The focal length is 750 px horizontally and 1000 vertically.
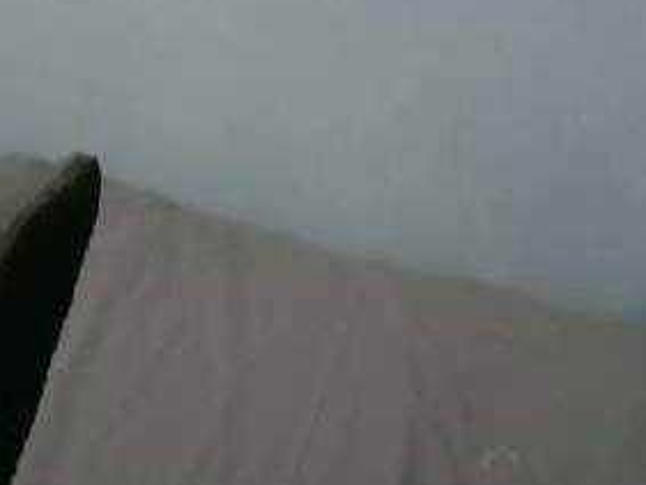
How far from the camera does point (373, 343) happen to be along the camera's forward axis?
591 millimetres

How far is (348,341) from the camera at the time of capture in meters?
0.59

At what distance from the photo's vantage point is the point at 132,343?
1.828 feet

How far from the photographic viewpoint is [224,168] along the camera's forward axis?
78.1 cm

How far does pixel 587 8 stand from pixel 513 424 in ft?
1.03

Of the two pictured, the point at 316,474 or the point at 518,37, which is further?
the point at 518,37

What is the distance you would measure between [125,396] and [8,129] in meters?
0.42

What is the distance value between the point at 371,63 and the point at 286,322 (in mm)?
233

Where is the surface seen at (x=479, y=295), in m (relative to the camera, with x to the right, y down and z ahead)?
(0.140, 0.035, 0.674)

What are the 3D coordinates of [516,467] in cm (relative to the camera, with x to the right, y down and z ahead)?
(12.9, 11.2, 50.4)

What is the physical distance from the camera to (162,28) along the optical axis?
0.77 m

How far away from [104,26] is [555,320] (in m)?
0.50

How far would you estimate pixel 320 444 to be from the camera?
502 mm

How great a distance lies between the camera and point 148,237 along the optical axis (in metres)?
0.68

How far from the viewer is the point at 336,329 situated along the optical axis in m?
0.60

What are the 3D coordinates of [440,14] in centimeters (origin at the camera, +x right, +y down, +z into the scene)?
(11.2, -16.3, 70.5)

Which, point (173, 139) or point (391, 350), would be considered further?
point (173, 139)

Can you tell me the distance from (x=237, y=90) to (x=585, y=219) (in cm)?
35.6

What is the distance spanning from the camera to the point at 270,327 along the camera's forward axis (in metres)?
0.59

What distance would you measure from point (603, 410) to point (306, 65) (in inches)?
14.46
